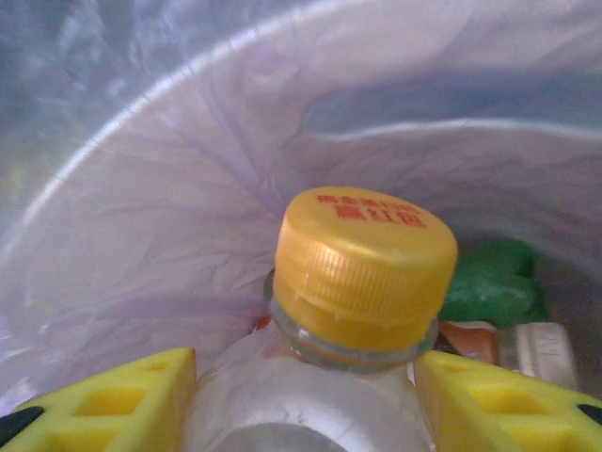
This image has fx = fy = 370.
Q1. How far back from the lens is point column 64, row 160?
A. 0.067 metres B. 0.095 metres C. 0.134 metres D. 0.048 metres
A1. B. 0.095 metres

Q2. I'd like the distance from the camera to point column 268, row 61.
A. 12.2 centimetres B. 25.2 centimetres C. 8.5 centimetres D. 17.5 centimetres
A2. C. 8.5 centimetres

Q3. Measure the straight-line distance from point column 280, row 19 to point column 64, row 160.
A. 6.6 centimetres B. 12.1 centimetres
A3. A. 6.6 centimetres

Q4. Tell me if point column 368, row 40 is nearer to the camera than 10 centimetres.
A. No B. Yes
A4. B. Yes

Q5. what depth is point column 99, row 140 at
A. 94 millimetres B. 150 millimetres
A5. A. 94 millimetres

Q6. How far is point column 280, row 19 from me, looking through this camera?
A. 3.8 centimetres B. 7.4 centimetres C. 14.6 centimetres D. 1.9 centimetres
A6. B. 7.4 centimetres

